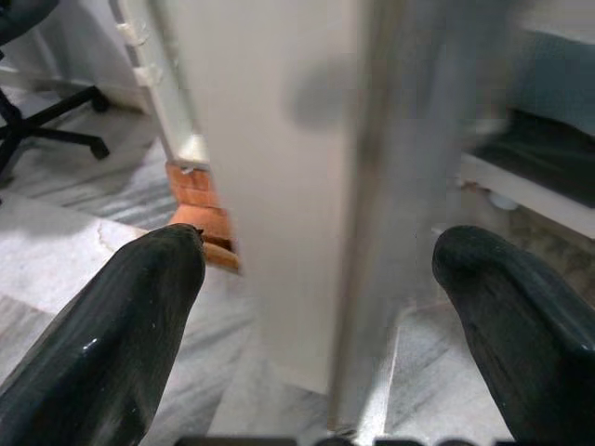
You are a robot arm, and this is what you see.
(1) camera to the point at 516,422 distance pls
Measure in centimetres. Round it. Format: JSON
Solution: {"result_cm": 7}
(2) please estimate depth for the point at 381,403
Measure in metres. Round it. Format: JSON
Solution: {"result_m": 0.74}
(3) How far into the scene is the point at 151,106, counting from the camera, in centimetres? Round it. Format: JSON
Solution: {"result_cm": 76}
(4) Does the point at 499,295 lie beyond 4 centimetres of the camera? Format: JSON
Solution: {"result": true}
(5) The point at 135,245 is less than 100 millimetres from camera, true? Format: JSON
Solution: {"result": true}
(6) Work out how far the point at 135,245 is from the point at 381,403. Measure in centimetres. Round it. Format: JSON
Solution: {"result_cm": 77}
